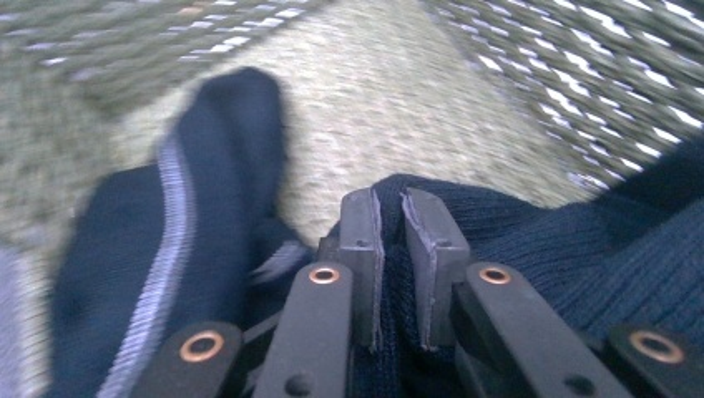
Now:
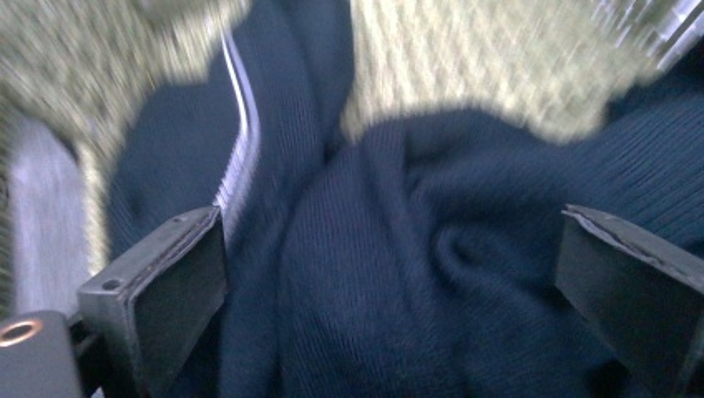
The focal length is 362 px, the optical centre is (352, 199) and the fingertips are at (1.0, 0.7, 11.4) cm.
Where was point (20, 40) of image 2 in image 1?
out of view
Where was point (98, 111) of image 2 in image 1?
[40, 220]
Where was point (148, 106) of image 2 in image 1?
[96, 198]
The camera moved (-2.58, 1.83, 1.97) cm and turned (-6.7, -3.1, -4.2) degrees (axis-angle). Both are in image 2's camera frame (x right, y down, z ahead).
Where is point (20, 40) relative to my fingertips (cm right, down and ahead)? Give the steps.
In image 1: out of view, so can't triangulate
Depth by eye ≈ 13.5 cm
Right of the camera = (x - centre x) · depth / focal length = (20 - 352) · 13.5 / 362 = -12.4 cm
Down from the camera = (y - centre y) · depth / focal length = (40 - 199) · 13.5 / 362 = -5.9 cm
From the fingertips = (right, down, depth) - fingertips = (-12.4, -5.9, 13.5) - (1.0, 0.7, 11.4) = (-13.4, -6.6, 2.1) cm
Between the fingers? no
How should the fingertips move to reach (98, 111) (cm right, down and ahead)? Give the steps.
In image 1: (40, 220)
Lens distortion: small
Corrected for the turn = (40, 220) rotated by (6.7, 3.1, 4.2) degrees = (72, 156)
Disparity in y = 156 - 111 = 45 px
Pixels from centre = 156 - 199 = -43 px
Depth = (focal length · move down - pixels from centre · move ahead) / disparity = (362 · 1.83 - (-43) · 1.97) / 45 = (662.46 - (-84.71)) / 45 = 747.17 / 45 = 16.6 cm
Right of the camera ≈ -11.8 cm
Down from the camera ≈ -4.1 cm
From the fingertips = (right, down, depth) - fingertips = (-11.8, -4.1, 16.6) - (1.0, 0.7, 11.4) = (-12.8, -4.8, 5.2) cm
Between the fingers? no
